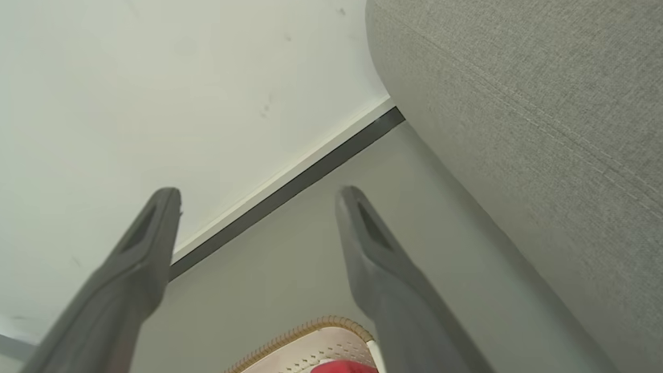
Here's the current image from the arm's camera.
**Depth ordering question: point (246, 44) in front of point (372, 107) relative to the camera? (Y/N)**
Y.

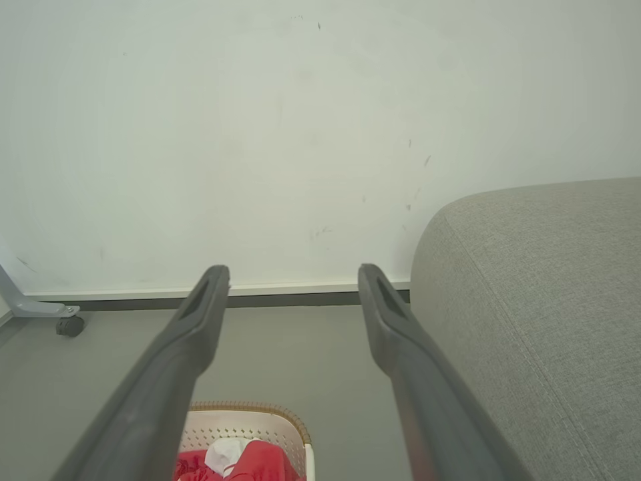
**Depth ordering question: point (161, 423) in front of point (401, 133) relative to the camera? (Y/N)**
Y.

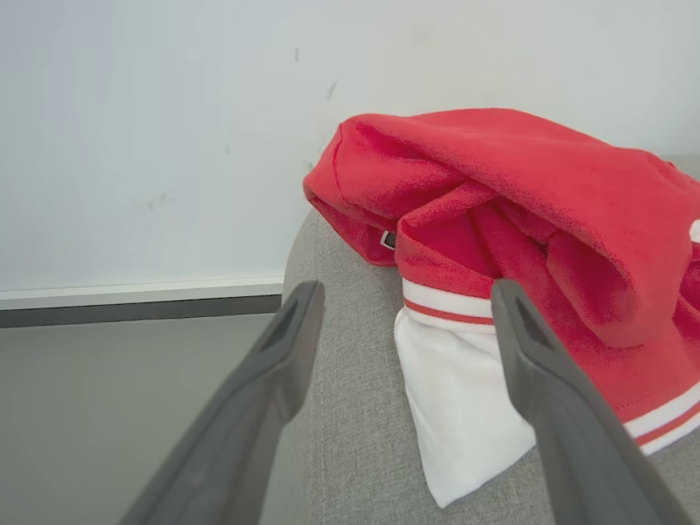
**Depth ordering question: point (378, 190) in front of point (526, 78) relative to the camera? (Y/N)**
Y.

